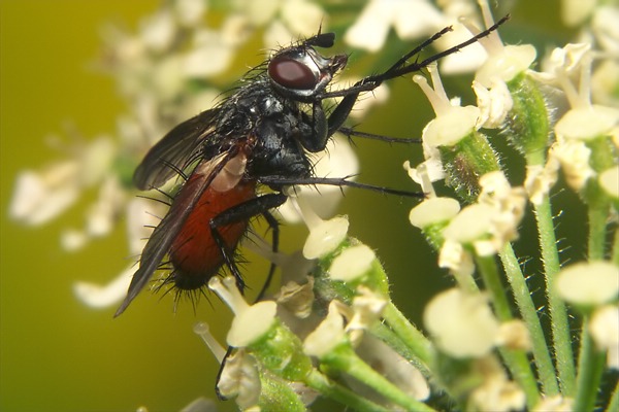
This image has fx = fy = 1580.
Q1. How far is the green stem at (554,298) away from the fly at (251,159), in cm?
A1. roughly 1.2 cm

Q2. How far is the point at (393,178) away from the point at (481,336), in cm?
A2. roughly 2.0 cm

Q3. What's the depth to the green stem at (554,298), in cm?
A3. It's 3.9 cm away.

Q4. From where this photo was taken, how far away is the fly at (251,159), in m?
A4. About 0.047 m.

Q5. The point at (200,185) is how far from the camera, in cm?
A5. I'd say 4.5 cm.

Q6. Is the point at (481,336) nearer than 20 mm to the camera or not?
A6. No.

